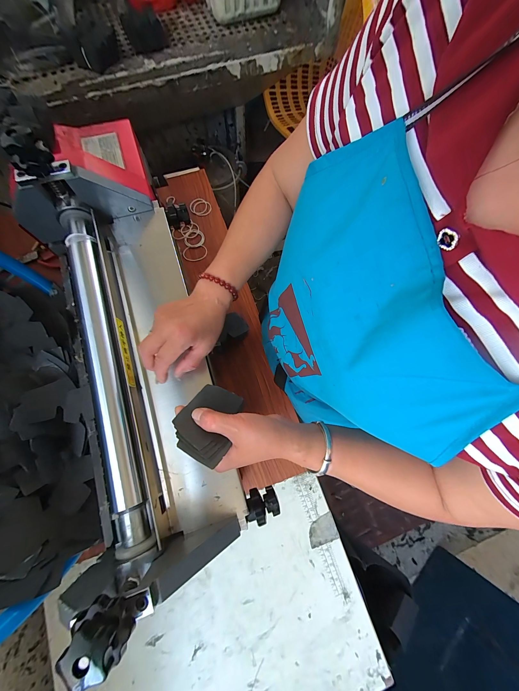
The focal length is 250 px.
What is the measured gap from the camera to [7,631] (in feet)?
0.958

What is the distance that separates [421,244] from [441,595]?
1455mm

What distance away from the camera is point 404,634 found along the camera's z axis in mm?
485

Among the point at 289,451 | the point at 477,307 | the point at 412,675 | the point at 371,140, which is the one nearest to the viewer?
the point at 477,307

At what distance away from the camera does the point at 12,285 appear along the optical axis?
18.05 inches

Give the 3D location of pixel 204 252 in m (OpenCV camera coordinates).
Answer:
(-0.138, -0.234, 0.641)

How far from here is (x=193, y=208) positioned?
2.208ft

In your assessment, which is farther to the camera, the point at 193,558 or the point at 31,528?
the point at 31,528

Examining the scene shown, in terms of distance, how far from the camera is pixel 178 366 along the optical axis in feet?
1.100

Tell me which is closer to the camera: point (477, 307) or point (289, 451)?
point (477, 307)

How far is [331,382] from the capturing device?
0.231 m

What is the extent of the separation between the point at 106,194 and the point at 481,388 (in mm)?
514

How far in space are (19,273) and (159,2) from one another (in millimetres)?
913

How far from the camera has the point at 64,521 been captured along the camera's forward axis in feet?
1.262

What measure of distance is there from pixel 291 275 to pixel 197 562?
0.324 metres

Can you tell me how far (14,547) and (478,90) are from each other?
0.653 metres

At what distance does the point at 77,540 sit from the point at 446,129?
0.598m

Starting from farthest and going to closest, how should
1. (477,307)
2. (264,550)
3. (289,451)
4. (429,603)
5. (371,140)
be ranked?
1. (429,603)
2. (264,550)
3. (289,451)
4. (371,140)
5. (477,307)

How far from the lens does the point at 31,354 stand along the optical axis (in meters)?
0.449

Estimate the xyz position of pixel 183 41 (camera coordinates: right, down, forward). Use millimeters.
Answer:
(-209, -841, 700)

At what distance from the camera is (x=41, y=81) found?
656 mm

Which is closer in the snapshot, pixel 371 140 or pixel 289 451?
pixel 371 140

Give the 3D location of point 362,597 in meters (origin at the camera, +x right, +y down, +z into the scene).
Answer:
(0.193, 0.476, 0.477)
